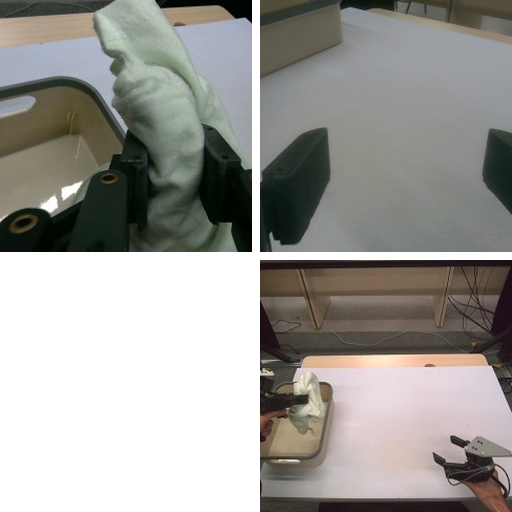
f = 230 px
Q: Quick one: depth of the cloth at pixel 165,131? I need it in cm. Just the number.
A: 8.5
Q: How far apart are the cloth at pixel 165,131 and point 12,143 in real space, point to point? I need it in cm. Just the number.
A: 25.4
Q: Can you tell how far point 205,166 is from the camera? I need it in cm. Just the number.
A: 8.6
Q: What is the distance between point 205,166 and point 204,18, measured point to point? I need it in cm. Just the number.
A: 66.3
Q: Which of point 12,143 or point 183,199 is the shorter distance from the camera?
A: point 183,199
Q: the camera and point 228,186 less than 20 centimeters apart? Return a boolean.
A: true
